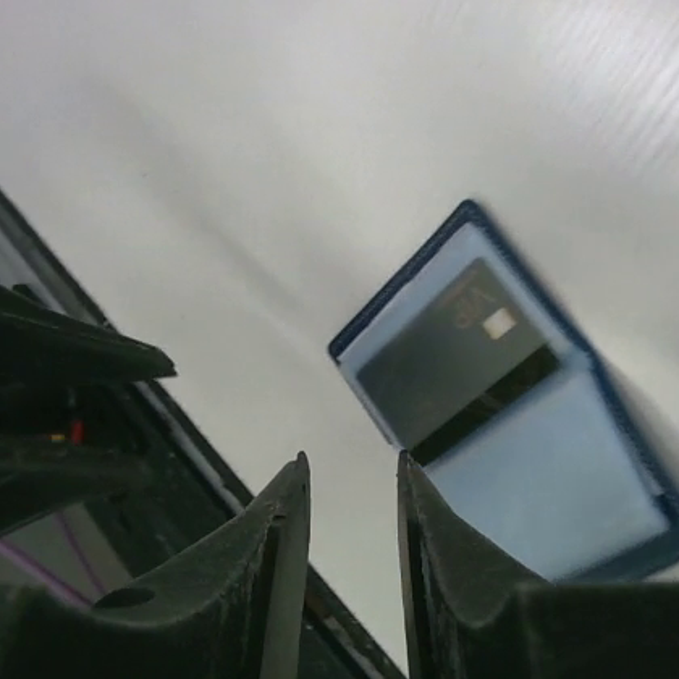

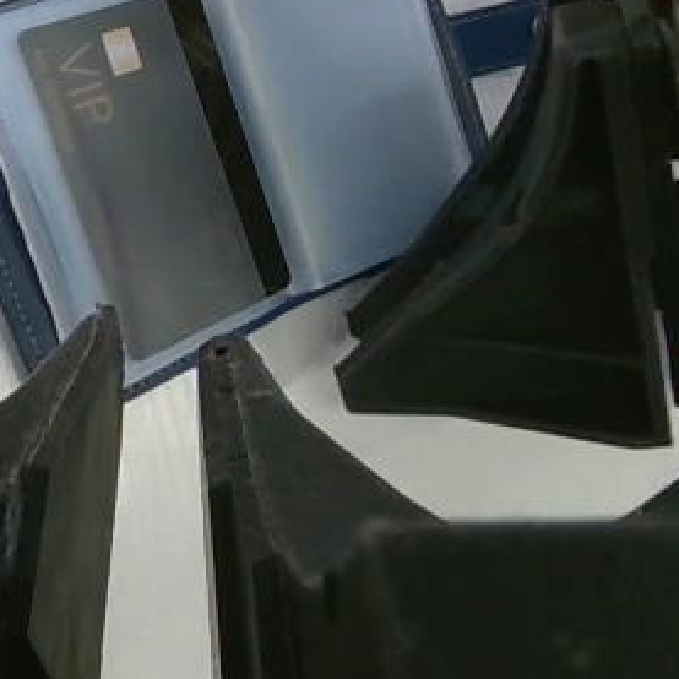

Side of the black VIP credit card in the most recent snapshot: left.
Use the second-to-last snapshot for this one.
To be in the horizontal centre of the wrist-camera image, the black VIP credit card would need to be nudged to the left.
